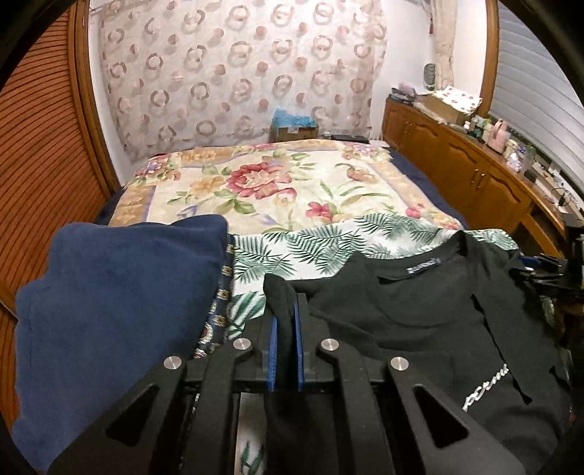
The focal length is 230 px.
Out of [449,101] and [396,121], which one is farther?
[396,121]

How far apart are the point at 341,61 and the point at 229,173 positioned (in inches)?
54.56

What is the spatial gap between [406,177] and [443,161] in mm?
606

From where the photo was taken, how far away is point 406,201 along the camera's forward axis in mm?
803

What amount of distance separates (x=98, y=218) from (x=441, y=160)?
1.974m

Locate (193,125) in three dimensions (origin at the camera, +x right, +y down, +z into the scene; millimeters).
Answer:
(-726, -952, 1495)

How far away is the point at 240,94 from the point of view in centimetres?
140.5

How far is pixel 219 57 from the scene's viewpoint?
3.778 ft

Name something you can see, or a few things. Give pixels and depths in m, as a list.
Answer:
- bed (255, 182): 0.852 m
- folded navy garment (109, 292): 0.096 m
- cardboard box (296, 130): 1.496 m
- black T-shirt (420, 314): 0.190 m
- palm-leaf cloth (302, 248): 0.526 m

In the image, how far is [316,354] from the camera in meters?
0.073

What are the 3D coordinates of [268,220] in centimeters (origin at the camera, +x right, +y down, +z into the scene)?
(-5.1, -7.9, 68.9)

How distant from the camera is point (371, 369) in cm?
6.5

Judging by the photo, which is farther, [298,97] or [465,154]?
[298,97]

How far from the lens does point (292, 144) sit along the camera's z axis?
111.1 centimetres

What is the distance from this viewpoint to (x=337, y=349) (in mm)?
72

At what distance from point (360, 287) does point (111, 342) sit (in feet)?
0.642

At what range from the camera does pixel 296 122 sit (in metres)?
1.537

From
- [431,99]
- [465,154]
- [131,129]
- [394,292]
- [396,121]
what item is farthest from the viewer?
[396,121]
